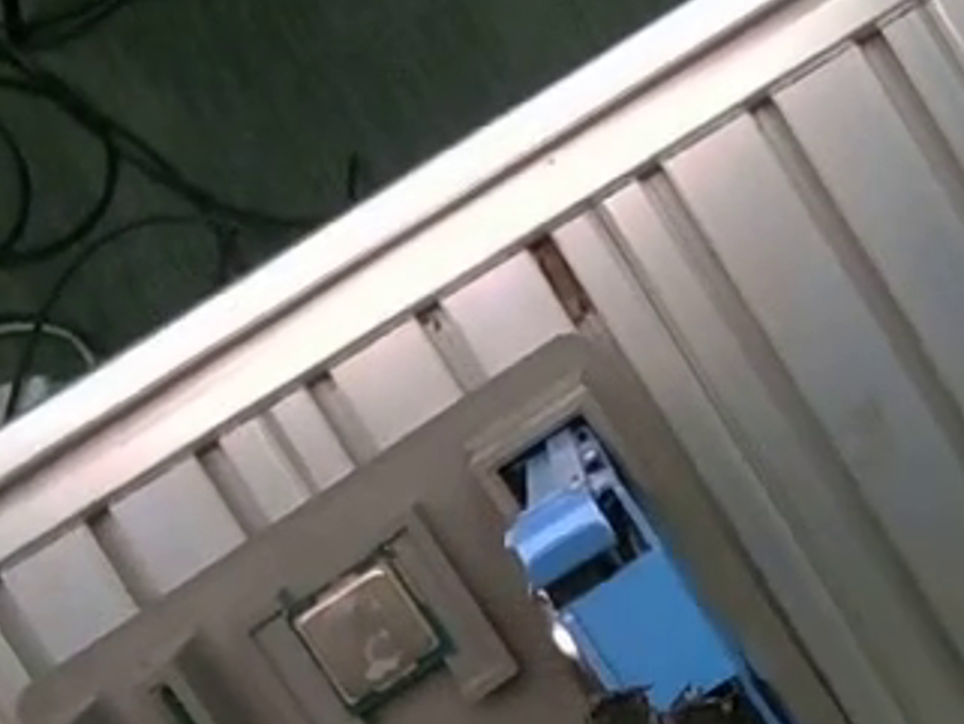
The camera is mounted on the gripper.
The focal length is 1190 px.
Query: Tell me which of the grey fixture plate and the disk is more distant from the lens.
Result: The grey fixture plate.
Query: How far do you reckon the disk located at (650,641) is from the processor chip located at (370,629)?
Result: 15.8 cm.
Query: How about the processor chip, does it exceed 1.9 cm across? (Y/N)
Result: Y.
